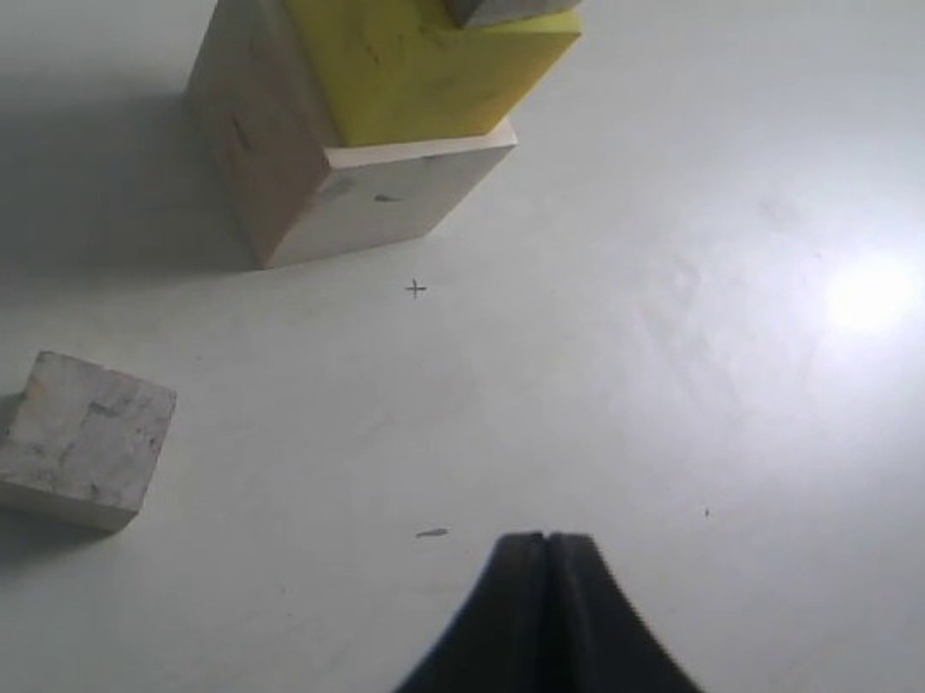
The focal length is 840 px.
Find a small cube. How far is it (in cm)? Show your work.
Location: (81, 445)
Opposite edges: (58, 517), (105, 370)
Apparent size = √((105 - 58)² + (517 - 370)²) = 154 px
Physical size ≈ 4.5 cm
Distance = focal length × physical size / apparent size = 840 × 4.5 / 154 = 24.5 cm
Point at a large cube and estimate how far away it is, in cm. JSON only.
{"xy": [314, 197], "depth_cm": 28.4}
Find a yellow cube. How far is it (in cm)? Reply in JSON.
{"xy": [405, 76], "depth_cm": 24.5}
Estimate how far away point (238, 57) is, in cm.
29.2
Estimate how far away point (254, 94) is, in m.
0.29
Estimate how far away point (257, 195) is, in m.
0.31
